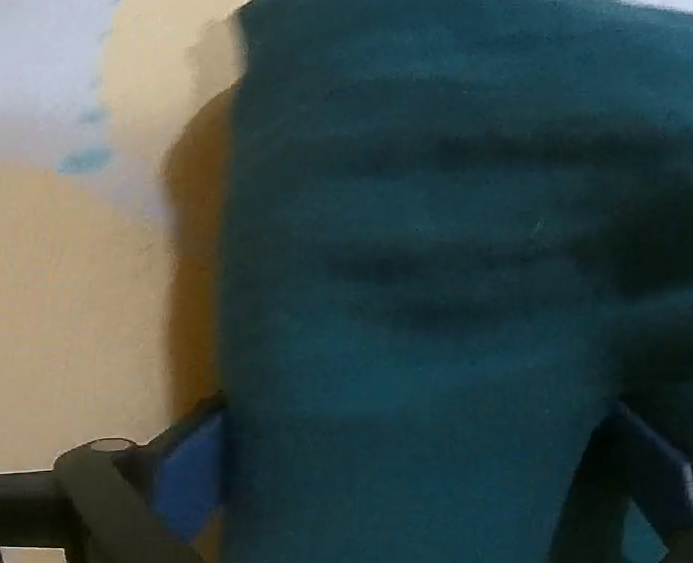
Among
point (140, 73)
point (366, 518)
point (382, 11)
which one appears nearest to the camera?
point (366, 518)

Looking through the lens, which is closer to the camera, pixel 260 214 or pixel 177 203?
pixel 260 214

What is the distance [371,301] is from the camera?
137 millimetres

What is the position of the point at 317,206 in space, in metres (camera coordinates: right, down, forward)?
(-0.006, -0.014, 0.145)

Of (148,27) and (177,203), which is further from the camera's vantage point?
(148,27)

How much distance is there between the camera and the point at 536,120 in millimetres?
144

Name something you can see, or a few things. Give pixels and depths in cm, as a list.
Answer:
- teal pants [590, 190]: 14.0 cm

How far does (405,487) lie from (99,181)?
0.12 metres

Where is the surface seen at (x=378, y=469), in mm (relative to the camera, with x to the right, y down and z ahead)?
(5, 33, 130)

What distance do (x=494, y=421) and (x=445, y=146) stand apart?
5.4 cm

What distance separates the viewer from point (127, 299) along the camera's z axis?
0.17 meters

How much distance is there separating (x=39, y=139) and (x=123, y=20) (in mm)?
57

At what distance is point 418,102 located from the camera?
0.488 feet

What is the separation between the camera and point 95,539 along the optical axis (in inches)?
3.16

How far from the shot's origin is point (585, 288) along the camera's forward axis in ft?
0.45

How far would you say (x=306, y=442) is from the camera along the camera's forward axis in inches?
5.12

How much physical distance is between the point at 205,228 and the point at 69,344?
44mm

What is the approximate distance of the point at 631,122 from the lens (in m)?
0.14
